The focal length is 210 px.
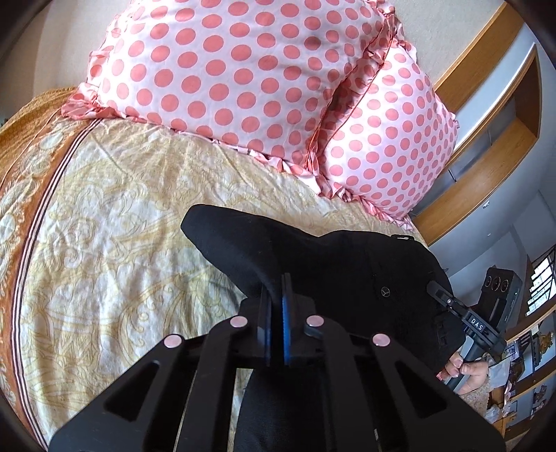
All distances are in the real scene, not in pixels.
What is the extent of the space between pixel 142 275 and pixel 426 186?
656 millimetres

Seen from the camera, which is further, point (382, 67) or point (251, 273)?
point (382, 67)

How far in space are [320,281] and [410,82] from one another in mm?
436

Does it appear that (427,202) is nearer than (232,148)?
No

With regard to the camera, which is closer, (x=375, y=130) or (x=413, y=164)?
(x=375, y=130)

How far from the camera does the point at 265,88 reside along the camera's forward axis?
10.81 inches

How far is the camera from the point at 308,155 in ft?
1.28

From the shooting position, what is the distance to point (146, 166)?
21.8cm

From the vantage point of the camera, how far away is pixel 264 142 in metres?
0.34

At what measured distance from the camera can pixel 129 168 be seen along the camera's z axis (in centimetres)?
20.1

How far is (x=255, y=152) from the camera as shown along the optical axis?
13.65 inches

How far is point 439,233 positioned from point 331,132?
61.65 inches

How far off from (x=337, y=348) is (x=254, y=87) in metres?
0.33

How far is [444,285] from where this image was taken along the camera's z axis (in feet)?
0.70

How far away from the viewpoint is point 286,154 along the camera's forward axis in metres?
0.37

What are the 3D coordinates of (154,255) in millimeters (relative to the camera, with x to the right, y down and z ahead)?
(-112, 25, 171)

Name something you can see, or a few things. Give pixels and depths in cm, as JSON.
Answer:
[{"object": "bedspread", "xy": [115, 222], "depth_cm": 16.3}]

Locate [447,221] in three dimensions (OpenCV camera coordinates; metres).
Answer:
(1.373, -0.047, 1.323)
